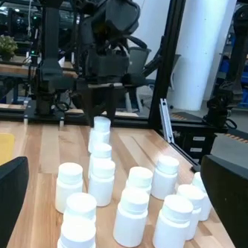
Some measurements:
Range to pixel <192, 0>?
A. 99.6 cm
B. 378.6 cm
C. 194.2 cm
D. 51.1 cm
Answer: B. 378.6 cm
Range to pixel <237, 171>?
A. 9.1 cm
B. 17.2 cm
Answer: A. 9.1 cm
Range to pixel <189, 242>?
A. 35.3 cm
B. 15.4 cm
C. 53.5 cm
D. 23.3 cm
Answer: A. 35.3 cm
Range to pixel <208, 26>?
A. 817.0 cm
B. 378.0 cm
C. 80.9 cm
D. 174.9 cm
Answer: B. 378.0 cm
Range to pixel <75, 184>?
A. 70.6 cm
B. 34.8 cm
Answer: B. 34.8 cm
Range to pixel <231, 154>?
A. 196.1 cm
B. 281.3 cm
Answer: B. 281.3 cm
